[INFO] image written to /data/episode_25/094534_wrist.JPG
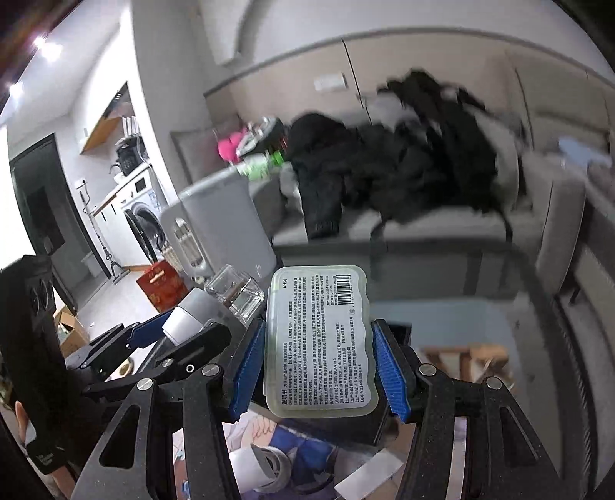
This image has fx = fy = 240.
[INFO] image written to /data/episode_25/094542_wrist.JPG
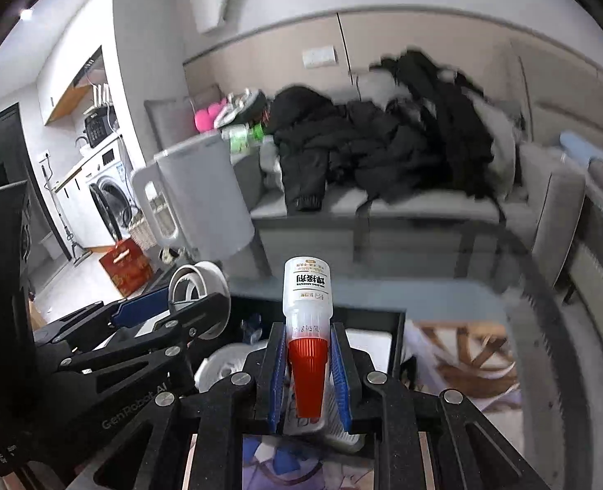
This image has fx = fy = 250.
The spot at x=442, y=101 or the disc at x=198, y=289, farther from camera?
the spot at x=442, y=101
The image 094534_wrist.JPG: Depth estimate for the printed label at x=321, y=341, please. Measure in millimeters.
106 millimetres
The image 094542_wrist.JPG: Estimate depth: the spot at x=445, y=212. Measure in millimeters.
624 millimetres
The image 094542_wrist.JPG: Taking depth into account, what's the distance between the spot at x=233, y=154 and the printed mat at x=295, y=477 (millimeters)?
971 millimetres
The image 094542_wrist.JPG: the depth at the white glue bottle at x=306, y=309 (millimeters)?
117 millimetres
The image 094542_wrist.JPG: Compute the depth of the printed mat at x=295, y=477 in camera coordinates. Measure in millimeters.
142 millimetres
